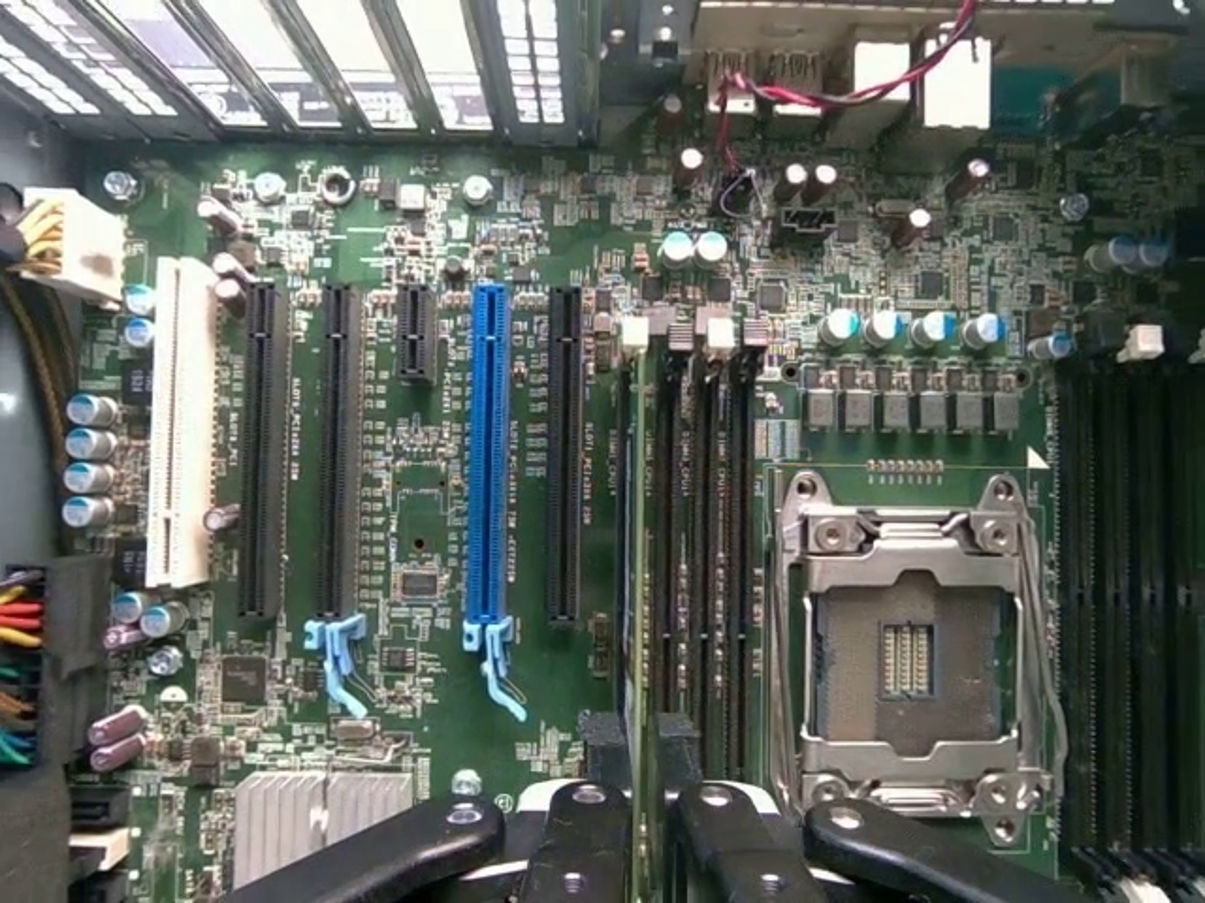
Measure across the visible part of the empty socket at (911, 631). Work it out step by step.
True size ≈ 8.3 cm
Opposite edges: (905, 508), (922, 811)
Apparent size = √((922 − 905)² + (811 − 508)²) = 303 px
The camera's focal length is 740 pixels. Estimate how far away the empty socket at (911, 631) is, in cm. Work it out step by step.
Distance = focal length × true size / apparent size = 740 × 8.3 / 303 = 20.3 cm
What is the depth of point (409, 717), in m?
0.204
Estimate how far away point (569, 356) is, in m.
0.202
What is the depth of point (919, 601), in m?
0.205
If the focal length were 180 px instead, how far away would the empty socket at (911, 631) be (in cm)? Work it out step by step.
Distance = focal length × true size / apparent size = 180 × 8.3 / 303 = 4.9 cm
